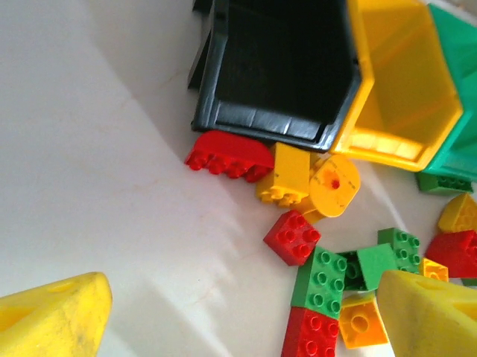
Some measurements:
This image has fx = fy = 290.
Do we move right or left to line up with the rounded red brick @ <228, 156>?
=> left
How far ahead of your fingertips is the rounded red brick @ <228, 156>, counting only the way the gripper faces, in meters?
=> ~0.129 m
